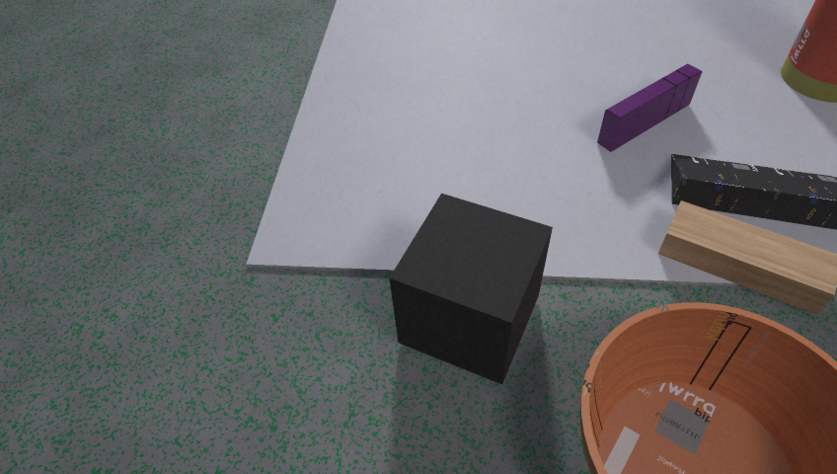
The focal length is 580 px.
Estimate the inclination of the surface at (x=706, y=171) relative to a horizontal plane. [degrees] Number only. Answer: 25
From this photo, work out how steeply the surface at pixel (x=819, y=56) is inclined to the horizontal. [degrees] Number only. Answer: 90
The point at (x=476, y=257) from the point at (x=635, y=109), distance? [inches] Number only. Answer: 7.5
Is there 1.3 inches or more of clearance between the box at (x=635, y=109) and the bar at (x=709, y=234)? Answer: yep
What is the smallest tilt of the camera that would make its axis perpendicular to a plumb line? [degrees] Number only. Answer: 50
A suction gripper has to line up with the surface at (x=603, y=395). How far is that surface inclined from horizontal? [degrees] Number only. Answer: 72
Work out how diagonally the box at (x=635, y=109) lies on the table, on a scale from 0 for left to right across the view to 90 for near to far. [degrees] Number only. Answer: 36
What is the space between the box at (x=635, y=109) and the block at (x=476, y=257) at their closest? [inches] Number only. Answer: 5.4
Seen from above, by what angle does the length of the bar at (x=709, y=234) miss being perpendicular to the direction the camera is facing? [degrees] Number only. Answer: 31
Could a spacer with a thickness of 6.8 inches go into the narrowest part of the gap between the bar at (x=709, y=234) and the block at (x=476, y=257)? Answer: nope
